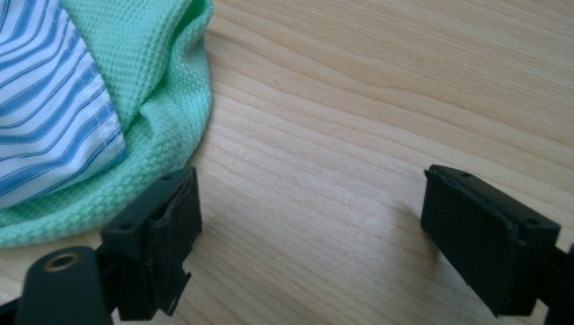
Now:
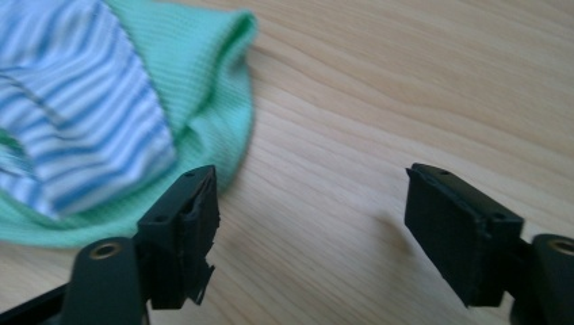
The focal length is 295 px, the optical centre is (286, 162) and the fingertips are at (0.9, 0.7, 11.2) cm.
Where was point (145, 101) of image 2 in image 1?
[89, 86]
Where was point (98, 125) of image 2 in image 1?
[34, 112]
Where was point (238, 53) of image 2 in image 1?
[194, 35]
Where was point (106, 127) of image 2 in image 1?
[44, 115]
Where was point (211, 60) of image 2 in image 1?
[164, 42]
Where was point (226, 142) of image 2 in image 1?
[180, 128]
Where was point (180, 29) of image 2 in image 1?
[128, 9]
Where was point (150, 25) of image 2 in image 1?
[96, 6]
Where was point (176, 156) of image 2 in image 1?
[125, 144]
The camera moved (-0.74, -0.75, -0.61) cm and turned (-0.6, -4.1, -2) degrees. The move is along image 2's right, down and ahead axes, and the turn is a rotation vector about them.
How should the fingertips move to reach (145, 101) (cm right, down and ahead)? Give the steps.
Match in image 1: (89, 86)
Lens distortion: small
With the camera's turn undone = (89, 86) rotated by (0.6, 4.1, 2) degrees = (120, 80)
Parallax in x = 120 - 145 = -25 px
Pixels from centre = 120 - 286 = -166 px
Depth = (focal length * move right - pixels from centre * move ahead) / parallax = (295 * (-0.74) - (-166) * (-0.61)) / (-25) = (-218.3 - 101.26) / (-25) = -319.56 / (-25) = 12.8 cm
Right of the camera = (x - centre x) * depth / focal length = (145 - 286) * 12.8 / 295 = -6.1 cm
Down from the camera = (y - centre y) * depth / focal length = (101 - 162) * 12.8 / 295 = -2.6 cm
Offset = (right, down, depth) - fingertips = (-6.1, -2.6, 12.8) - (0.9, 0.7, 11.2) = (-7.0, -3.3, 1.6) cm
Between the fingers? no
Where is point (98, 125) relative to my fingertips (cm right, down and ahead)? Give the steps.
Match in image 1: (34, 112)
Lens distortion: small
With the camera's turn undone = (34, 112) rotated by (0.6, 4.1, 2) degrees = (70, 104)
Parallax in x = 70 - 98 = -28 px
Pixels from centre = 70 - 286 = -216 px
Depth = (focal length * move right - pixels from centre * move ahead) / parallax = (295 * (-0.74) - (-216) * (-0.61)) / (-28) = (-218.3 - 131.76) / (-28) = -350.06 / (-28) = 12.5 cm
Right of the camera = (x - centre x) * depth / focal length = (98 - 286) * 12.5 / 295 = -8.0 cm
Down from the camera = (y - centre y) * depth / focal length = (125 - 162) * 12.5 / 295 = -1.6 cm
Offset = (right, down, depth) - fingertips = (-8.0, -1.6, 12.5) - (0.9, 0.7, 11.2) = (-8.9, -2.3, 1.3) cm
Between the fingers? no
